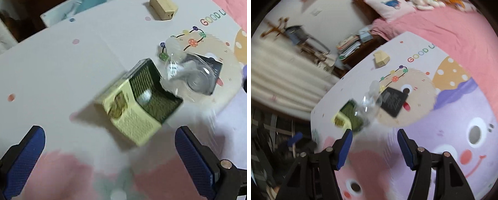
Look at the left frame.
- How far away does the cartoon-print table cover located at (58, 71) sit from the point where this was shot?
[a] 0.261m [b] 0.392m
- [a] 0.261m
- Compute the norm of the vector from the small tan box located at (162, 6) to the point at (48, 88).
[a] 0.261m [b] 0.431m
- [a] 0.261m
- I want to know how far the point at (131, 78) is from the camera.
[a] 0.430m [b] 0.207m
- [b] 0.207m
- For the point at (79, 101) and the small tan box located at (162, 6), which is farther from the camera?
[a] the small tan box located at (162, 6) [b] the point at (79, 101)
- [a] the small tan box located at (162, 6)
- What's the camera depth reading for the black packet located at (213, 63)?
[a] 0.132m [b] 0.266m
- [b] 0.266m
- How much distance separates the camera from the yellow-green carton located at (136, 107)?
[a] 0.230m [b] 0.480m [c] 0.110m
- [a] 0.230m
- Determine whether the point at (66, 34) or the point at (48, 88) is closer to the camera.
[a] the point at (66, 34) [b] the point at (48, 88)
- [b] the point at (48, 88)
- Tell me the distance from the viewpoint to the point at (95, 52).
[a] 0.277m [b] 0.413m
- [a] 0.277m
